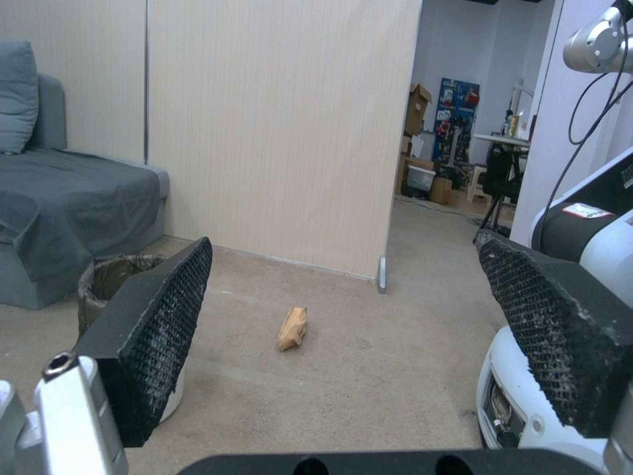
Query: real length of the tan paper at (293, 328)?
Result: 16.4 cm
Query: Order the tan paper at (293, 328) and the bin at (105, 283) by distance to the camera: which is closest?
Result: The bin
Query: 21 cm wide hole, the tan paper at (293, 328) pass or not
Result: Yep
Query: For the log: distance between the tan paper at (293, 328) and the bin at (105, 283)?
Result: 56.4 cm
